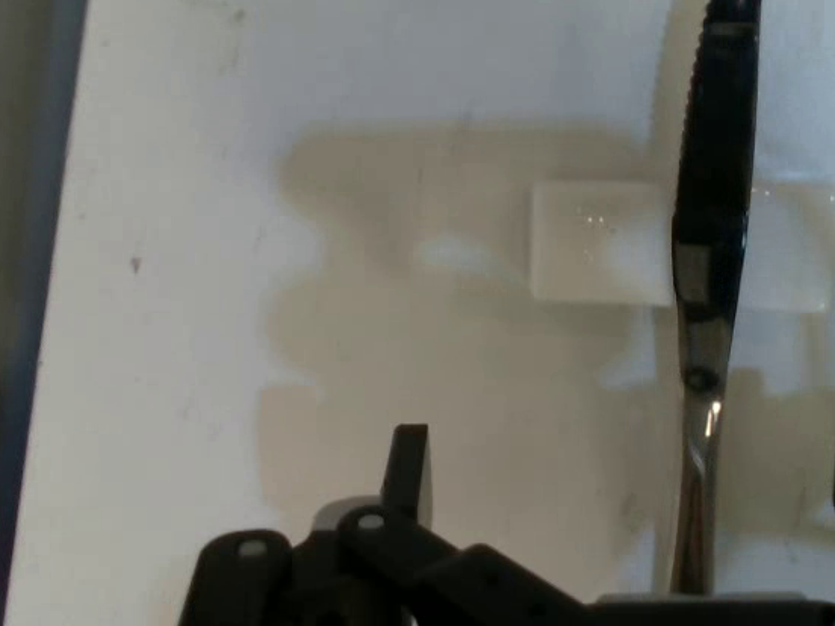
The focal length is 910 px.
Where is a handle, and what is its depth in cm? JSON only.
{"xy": [701, 487], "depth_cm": 24.1}
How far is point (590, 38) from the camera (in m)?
0.23
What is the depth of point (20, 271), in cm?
27.5
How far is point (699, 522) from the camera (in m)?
0.24
